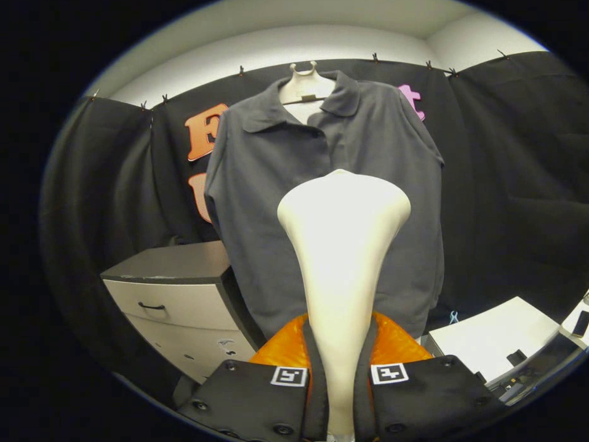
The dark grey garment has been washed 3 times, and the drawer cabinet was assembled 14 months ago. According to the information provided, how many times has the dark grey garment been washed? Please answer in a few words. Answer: 3 times
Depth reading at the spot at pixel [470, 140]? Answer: approx. 82.6 centimetres
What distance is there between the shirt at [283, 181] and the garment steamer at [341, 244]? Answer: approx. 27.0 centimetres
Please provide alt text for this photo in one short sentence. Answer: A gripper holds a cream object with a flared head in front of a hanging dark grey garment.
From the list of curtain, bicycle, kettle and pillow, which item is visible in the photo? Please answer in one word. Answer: Curtain
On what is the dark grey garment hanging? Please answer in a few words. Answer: On a cream hanger
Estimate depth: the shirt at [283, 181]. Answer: approx. 36.8 centimetres
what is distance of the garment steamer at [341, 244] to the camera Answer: approx. 12.1 centimetres
